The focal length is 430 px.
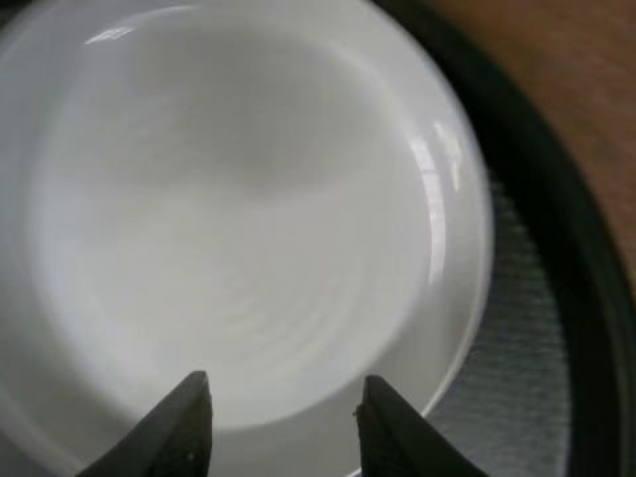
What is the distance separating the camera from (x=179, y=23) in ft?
0.480

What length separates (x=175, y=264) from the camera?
0.159 m

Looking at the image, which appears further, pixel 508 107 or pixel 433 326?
pixel 433 326

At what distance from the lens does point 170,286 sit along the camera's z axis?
0.160 m

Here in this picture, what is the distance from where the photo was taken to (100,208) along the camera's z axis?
158 millimetres

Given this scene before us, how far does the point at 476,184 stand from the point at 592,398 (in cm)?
8.4

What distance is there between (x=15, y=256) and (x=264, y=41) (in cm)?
12.4

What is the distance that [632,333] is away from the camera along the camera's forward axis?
0.142 metres

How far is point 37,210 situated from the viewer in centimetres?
15.7

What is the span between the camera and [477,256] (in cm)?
15.6

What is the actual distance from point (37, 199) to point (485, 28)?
17.8 cm

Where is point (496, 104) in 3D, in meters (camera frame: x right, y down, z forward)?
(0.055, -0.042, 0.137)

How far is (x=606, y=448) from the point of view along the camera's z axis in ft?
0.499

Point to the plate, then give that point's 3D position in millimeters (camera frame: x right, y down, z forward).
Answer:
[208, 227], at (-41, -4, 158)

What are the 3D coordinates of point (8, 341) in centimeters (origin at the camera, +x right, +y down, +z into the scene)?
(-11.7, 3.9, 15.3)

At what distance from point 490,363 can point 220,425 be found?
0.341 ft

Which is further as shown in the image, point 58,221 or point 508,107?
point 58,221
